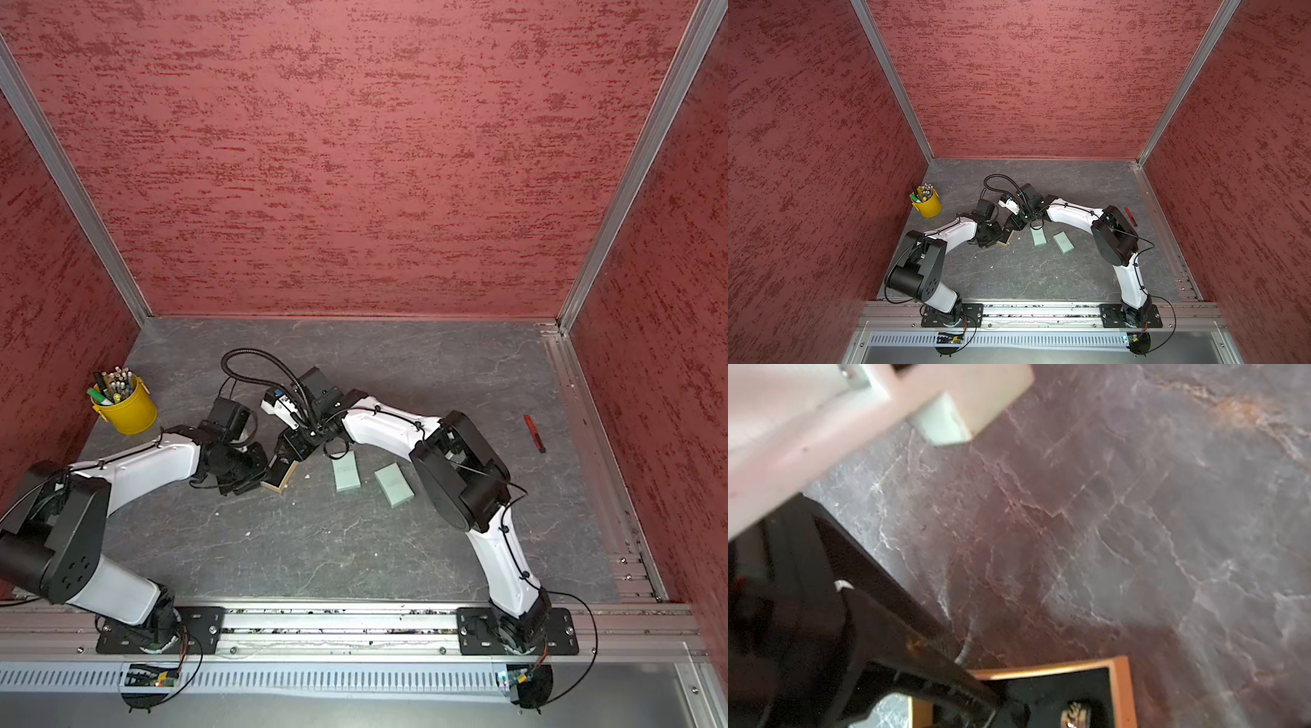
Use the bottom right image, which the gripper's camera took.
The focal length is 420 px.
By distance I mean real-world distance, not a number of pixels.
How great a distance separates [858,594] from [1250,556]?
12.1 cm

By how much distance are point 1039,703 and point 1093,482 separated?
0.080m

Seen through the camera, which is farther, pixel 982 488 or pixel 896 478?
pixel 896 478

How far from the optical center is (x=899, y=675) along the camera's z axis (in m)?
0.103

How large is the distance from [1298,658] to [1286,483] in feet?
0.173

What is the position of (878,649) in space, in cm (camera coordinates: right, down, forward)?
(-3.0, 2.1, 9.2)

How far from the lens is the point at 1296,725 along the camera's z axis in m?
0.124

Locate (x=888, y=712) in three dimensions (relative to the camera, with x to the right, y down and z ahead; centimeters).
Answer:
(-5.7, 6.9, 18.7)

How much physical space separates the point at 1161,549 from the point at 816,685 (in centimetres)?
11.4

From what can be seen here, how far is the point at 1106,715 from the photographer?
133mm

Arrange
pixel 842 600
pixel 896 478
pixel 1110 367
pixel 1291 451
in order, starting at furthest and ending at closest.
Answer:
pixel 896 478 > pixel 1110 367 > pixel 1291 451 > pixel 842 600

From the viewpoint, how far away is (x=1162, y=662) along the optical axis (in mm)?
143

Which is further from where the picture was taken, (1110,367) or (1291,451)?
(1110,367)

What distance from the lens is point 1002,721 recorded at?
15.0 cm

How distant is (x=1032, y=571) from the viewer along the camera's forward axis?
16.9 centimetres

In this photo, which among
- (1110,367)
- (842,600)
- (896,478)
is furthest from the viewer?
(896,478)

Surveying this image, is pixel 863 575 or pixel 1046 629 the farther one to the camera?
pixel 1046 629

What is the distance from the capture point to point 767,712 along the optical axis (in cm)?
6.6

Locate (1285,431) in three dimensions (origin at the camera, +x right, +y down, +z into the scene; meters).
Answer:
(0.090, -0.036, 0.137)

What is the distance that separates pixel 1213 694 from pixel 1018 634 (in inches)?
2.84

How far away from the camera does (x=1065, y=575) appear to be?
0.163 m

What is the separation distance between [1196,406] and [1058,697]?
0.360 feet

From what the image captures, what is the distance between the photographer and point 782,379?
0.282 ft
